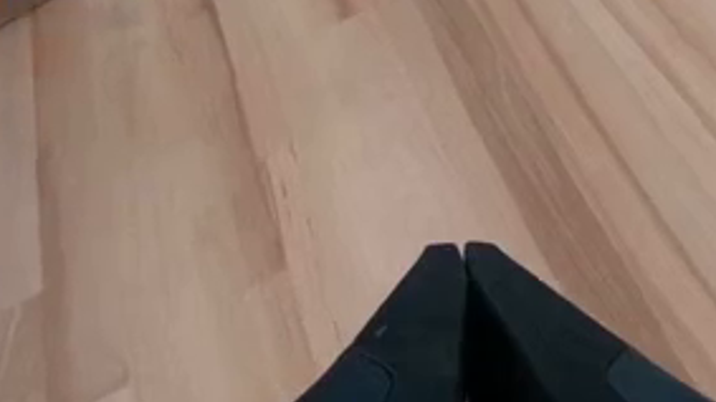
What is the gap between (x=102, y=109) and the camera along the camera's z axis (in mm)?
521

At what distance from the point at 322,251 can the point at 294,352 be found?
5.0cm

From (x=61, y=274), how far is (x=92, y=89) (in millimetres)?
134

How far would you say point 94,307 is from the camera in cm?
44.3

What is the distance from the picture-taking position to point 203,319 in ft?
1.347

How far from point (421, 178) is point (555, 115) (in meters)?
0.071

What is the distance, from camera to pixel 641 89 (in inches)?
14.84

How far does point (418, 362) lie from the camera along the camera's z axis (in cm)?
7.3

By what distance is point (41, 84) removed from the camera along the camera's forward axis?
22.01 inches

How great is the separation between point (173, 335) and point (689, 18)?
293 millimetres

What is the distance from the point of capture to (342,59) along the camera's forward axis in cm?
46.1

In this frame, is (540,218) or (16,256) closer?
(540,218)

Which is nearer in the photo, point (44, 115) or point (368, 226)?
point (368, 226)

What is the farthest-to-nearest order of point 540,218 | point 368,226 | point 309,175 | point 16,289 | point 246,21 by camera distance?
point 246,21
point 16,289
point 309,175
point 368,226
point 540,218

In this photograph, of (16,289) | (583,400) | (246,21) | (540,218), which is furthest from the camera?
(246,21)

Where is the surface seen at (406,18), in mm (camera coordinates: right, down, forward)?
(27, -103, 458)

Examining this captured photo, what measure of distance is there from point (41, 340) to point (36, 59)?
224 mm

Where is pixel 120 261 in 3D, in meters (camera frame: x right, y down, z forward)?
(-0.127, 0.032, 0.451)

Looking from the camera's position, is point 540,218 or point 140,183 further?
point 140,183

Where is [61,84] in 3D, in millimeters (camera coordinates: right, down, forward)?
(-196, -78, 550)

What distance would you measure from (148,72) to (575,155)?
282 mm

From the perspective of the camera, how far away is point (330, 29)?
47.7cm

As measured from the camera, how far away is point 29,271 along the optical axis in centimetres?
47.5
